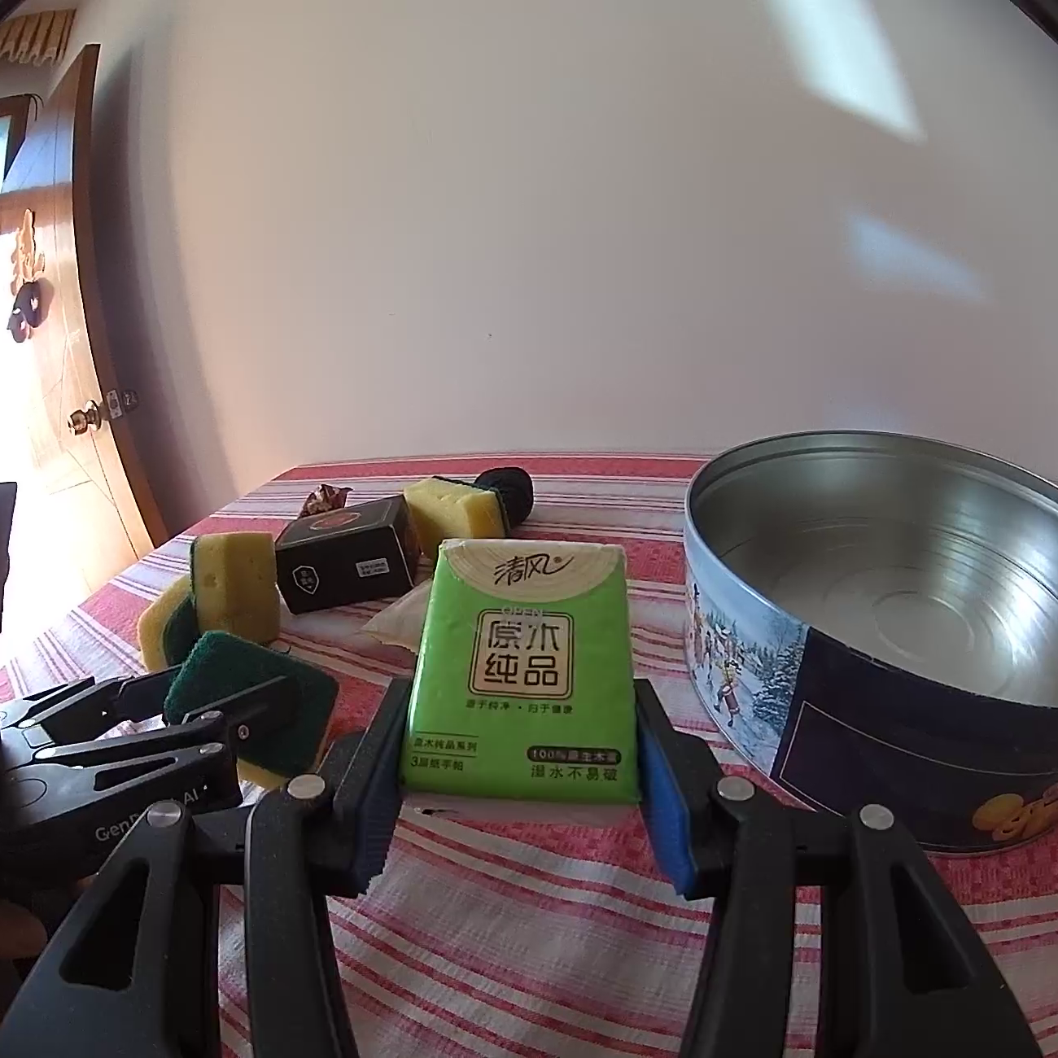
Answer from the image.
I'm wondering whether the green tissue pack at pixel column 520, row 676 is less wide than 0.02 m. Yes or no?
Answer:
no
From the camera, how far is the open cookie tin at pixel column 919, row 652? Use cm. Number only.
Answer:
18.5
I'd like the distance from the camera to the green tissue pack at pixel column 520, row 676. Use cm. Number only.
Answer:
10.4
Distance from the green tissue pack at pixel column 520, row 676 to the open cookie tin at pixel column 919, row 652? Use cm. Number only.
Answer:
21.4
